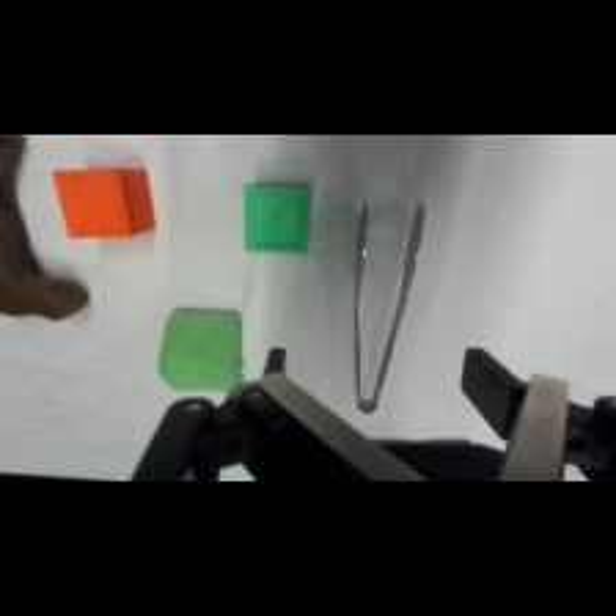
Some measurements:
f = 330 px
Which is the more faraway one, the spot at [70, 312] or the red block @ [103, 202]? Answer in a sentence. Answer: Of the pair the spot at [70, 312] and the red block @ [103, 202], the one farther out is the spot at [70, 312].
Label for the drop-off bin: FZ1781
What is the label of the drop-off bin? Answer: The drop-off bin's label is FZ1781.
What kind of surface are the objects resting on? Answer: They are resting on a white surface that looks like cloth.
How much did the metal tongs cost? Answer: I can't tell from the photo.
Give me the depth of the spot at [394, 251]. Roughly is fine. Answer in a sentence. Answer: Looking through the camera, the spot at [394, 251] is about 13 in away.
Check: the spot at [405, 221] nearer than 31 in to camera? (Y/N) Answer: Y
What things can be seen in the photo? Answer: There is an orange block, a green block, a light green square item, metal tongs, a curved brown object and the gripper's jaws.
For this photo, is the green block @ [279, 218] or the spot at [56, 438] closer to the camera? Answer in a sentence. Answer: Between the green block @ [279, 218] and the spot at [56, 438], the one that comes first in depth is the green block @ [279, 218].
